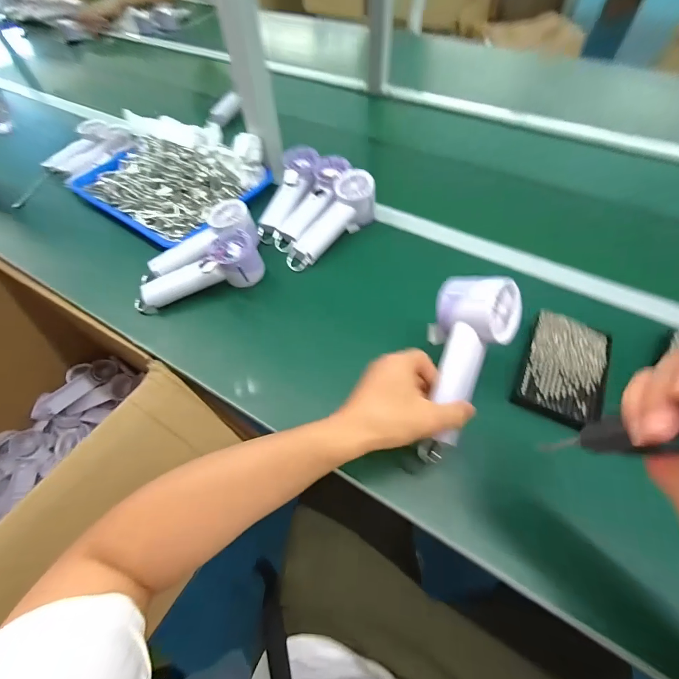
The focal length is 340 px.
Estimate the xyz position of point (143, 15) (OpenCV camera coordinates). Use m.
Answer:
(-0.687, -1.134, 1.199)

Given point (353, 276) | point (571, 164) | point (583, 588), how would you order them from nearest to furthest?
point (583, 588) < point (353, 276) < point (571, 164)

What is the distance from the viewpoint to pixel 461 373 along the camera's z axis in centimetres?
34.3

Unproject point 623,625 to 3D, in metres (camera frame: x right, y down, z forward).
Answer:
(0.288, 0.289, 0.347)

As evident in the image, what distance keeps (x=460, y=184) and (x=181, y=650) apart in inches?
56.77

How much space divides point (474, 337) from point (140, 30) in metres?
1.65

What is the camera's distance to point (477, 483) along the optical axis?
0.48m

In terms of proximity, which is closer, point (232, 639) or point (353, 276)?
point (353, 276)

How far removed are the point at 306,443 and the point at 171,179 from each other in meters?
0.59

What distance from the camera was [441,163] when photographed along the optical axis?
3.291ft

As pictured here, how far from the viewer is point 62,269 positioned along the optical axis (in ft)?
2.66

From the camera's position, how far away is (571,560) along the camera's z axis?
39.2 centimetres

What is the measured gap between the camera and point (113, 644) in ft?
0.74

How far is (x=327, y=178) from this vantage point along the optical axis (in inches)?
23.14

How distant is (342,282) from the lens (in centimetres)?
59.6

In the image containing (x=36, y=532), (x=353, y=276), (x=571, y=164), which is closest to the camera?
(x=36, y=532)

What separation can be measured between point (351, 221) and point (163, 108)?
1651 mm

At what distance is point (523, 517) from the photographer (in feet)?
1.43

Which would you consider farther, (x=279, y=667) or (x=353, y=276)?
(x=353, y=276)

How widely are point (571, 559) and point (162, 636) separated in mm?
941

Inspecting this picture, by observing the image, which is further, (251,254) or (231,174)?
(231,174)

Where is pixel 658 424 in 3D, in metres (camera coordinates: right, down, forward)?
(0.175, 0.047, 0.189)

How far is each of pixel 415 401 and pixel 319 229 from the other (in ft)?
1.16
